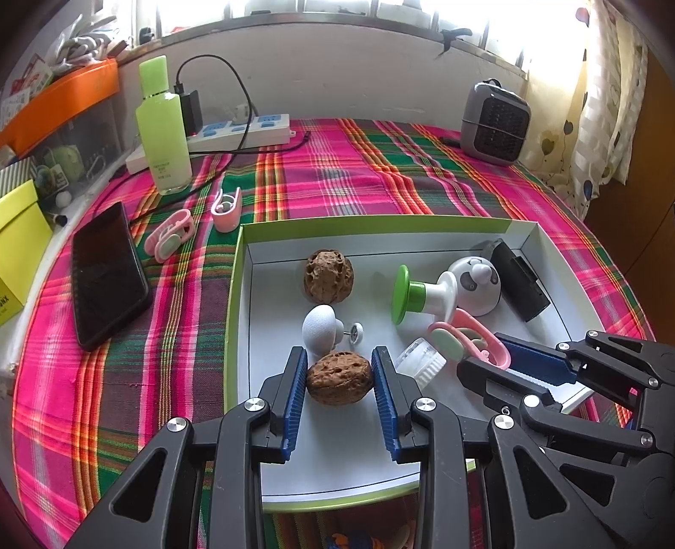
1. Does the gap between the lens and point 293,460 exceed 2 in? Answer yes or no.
Yes.
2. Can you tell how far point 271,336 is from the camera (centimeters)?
14 cm.
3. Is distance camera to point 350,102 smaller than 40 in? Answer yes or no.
Yes.
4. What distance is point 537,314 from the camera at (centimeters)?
14 cm.
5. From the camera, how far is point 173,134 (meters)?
0.20 m.
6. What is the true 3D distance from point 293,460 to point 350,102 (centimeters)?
57 cm.
